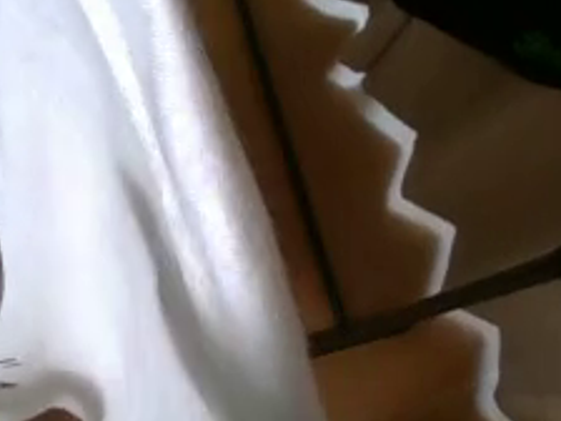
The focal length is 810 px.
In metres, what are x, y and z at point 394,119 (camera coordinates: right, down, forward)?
(0.194, -0.154, 1.417)

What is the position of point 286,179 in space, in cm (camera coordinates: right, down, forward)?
(0.9, -4.9, 134.4)

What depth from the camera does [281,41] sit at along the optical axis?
4.578 ft

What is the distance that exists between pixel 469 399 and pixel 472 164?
1.255 ft

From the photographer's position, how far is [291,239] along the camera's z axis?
4.318 feet

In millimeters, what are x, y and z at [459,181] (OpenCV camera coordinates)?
(279, -43, 1291)

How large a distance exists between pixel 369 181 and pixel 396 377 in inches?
12.86

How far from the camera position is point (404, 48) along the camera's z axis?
136.1 centimetres

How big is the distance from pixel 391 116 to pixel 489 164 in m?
0.265

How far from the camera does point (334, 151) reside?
53.98 inches

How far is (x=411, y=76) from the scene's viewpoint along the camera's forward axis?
4.459 feet

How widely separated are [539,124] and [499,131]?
0.096m

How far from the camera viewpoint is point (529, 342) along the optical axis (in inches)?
44.48

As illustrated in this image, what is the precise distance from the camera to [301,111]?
1.373 metres

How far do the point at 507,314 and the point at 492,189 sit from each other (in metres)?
0.183

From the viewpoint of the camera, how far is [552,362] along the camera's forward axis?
109.2cm

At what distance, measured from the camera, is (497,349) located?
1.221 meters
